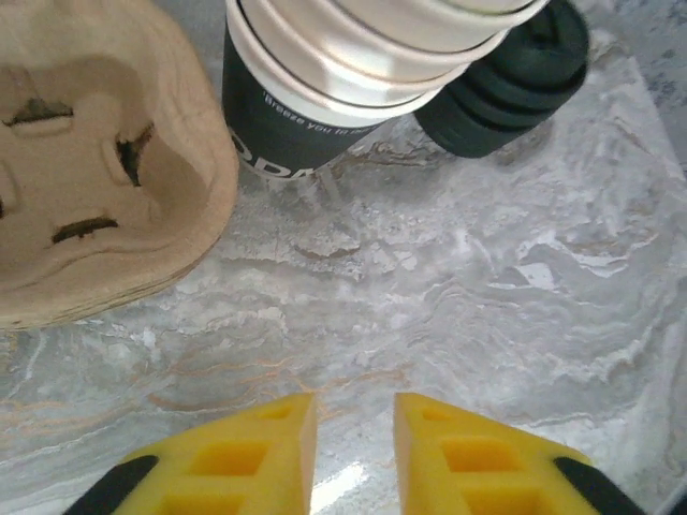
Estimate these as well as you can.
- Is the spot at pixel x=654, y=455 at a shallower depth than the spot at pixel x=64, y=93? Answer yes or no.
- no
- Compute the norm of the vector from the spot at pixel x=496, y=294 to the spot at pixel x=615, y=111. (in m) Answer in a sentence.
- A straight line from the spot at pixel x=496, y=294 to the spot at pixel x=615, y=111 would be 0.229 m long.
- The spot at pixel x=654, y=455 and the spot at pixel x=242, y=60: distance? (in m) Answer in a sentence.
- The straight-line distance between the spot at pixel x=654, y=455 and the spot at pixel x=242, y=60 is 0.395 m.
- Any idea how far the spot at pixel x=64, y=93 is from the spot at pixel x=346, y=285? (in m) Answer in a sentence.
- A straight line from the spot at pixel x=64, y=93 to the spot at pixel x=346, y=285 would be 0.159 m long.
- What's nearer the camera in this picture, the spot at pixel x=615, y=111 or the spot at pixel x=242, y=60? Answer in a sentence.
- For the spot at pixel x=615, y=111 versus the spot at pixel x=242, y=60, closer to the camera is the spot at pixel x=242, y=60.
